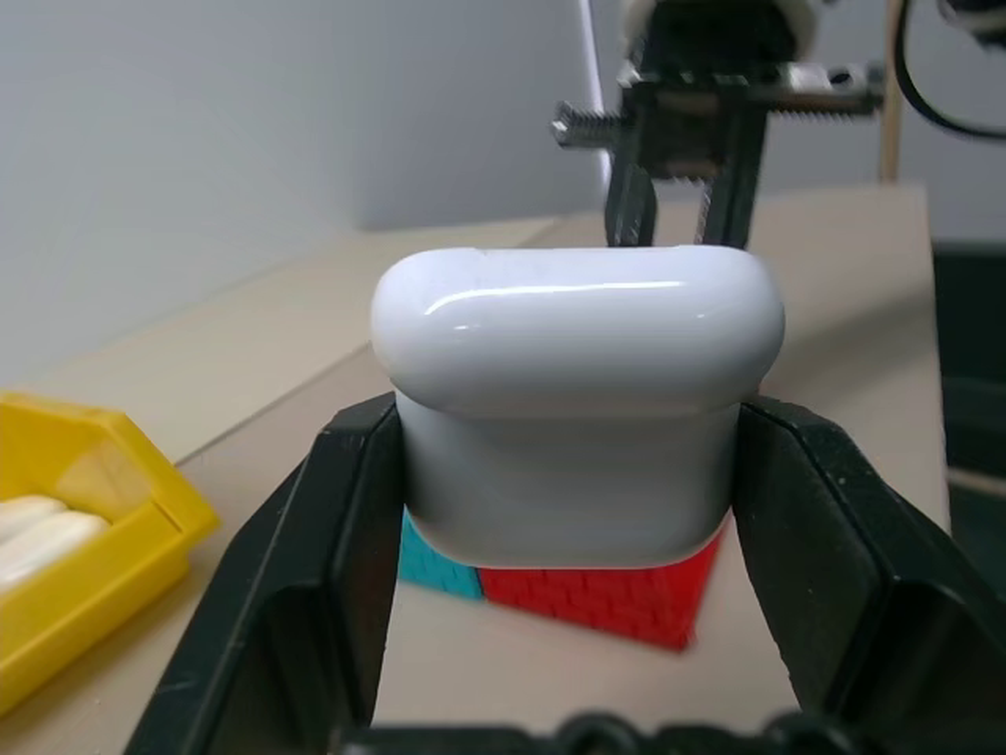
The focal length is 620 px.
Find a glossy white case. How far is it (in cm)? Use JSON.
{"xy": [571, 381], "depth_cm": 7.3}
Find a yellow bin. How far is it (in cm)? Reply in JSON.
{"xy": [85, 456], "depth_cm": 27.3}
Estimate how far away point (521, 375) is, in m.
0.07
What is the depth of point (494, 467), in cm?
8.6
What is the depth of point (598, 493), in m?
0.09
